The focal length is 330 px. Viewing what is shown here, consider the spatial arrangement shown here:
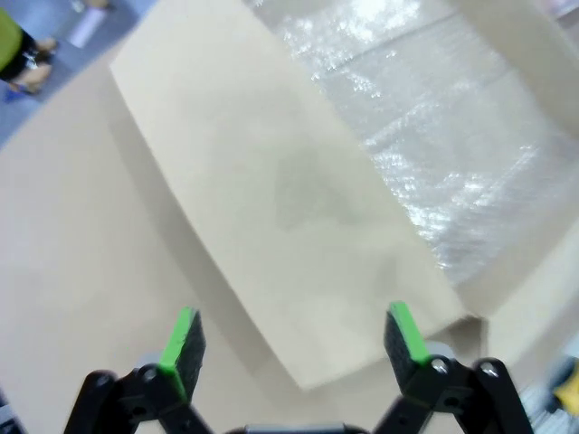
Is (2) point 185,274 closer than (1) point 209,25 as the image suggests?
No

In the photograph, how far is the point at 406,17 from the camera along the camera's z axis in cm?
29.1

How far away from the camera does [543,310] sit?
0.205 metres

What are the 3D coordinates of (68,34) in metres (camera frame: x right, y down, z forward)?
(-1.225, -1.042, 1.325)

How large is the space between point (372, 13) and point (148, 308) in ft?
1.218

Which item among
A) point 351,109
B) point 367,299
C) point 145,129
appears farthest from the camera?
point 351,109

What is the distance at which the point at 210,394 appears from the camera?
0.882 feet

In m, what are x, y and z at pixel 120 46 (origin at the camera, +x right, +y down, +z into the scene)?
(-0.195, -0.204, 0.311)

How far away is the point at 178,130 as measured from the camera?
232mm

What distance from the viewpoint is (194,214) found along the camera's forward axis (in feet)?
0.775

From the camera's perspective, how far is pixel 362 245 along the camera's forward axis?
194 mm

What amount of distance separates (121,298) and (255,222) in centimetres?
16.6

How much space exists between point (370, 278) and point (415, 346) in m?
0.093

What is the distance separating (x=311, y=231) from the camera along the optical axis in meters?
0.204

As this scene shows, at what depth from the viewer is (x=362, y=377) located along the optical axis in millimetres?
269

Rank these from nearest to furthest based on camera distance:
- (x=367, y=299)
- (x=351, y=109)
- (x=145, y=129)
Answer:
(x=367, y=299) → (x=145, y=129) → (x=351, y=109)

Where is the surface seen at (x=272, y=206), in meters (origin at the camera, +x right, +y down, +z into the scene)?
(-0.010, -0.010, 0.212)

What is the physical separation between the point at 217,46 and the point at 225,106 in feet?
0.155

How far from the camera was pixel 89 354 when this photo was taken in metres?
0.273

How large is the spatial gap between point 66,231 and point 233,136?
0.218 metres

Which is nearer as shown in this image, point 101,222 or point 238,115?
point 238,115

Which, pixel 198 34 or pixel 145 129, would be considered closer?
pixel 198 34

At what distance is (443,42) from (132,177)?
0.351m
